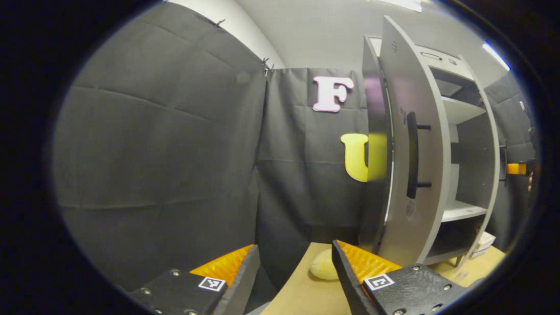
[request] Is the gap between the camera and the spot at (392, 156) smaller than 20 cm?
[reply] no
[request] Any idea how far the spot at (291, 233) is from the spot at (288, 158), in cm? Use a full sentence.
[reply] The distance of the spot at (291, 233) from the spot at (288, 158) is about 54.5 cm.
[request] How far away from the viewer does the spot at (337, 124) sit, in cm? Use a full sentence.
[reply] Measured from the camera, the spot at (337, 124) is 101.6 cm away.
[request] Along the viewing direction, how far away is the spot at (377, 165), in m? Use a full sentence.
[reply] From where the picture was taken, the spot at (377, 165) is about 0.519 m away.
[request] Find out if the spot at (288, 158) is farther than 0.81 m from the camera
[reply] yes
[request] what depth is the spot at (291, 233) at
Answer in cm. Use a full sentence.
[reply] The camera sees the spot at (291, 233) at a depth of 93.6 cm.
